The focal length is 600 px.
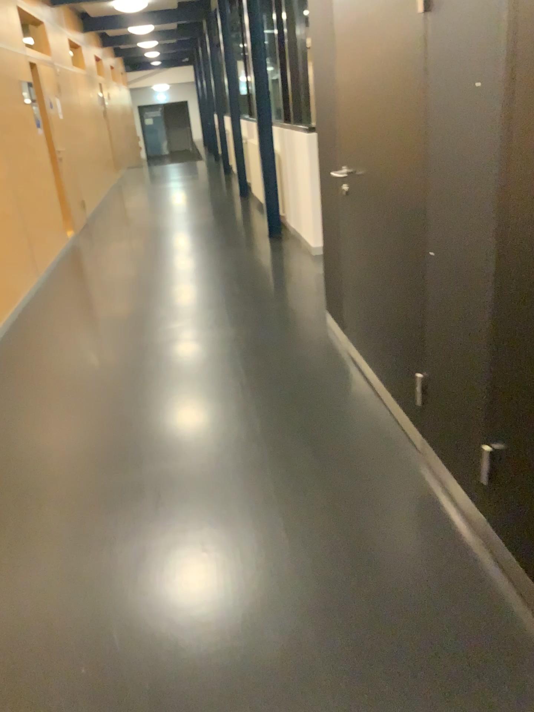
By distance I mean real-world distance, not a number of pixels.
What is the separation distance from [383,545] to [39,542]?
4.04 ft

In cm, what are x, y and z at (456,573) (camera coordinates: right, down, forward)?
(59, 69, 184)

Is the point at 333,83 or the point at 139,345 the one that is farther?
the point at 139,345

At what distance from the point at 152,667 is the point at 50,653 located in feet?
1.05

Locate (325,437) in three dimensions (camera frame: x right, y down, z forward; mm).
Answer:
(265, 393, 2652)

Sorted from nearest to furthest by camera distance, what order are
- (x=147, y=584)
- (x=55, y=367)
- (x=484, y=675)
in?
(x=484, y=675), (x=147, y=584), (x=55, y=367)

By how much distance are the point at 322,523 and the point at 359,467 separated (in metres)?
0.37

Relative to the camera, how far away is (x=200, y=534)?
2.12 m

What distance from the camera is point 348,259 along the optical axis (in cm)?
311

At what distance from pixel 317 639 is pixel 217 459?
1030 mm

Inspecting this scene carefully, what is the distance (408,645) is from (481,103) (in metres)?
1.46

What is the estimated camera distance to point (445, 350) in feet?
6.82

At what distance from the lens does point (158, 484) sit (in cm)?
244

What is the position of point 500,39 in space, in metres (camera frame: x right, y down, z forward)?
(0.57, -0.75, 1.45)

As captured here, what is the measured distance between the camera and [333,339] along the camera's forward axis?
368cm

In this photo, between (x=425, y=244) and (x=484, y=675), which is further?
(x=425, y=244)

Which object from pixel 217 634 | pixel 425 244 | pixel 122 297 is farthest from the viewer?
pixel 122 297

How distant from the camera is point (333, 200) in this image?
3.22 metres

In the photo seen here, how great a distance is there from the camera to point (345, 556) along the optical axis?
1.95 metres

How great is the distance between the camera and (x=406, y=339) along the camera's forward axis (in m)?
2.46

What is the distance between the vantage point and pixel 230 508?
2238 mm

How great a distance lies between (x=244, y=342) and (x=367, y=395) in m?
1.04

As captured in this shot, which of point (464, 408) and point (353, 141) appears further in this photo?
point (353, 141)
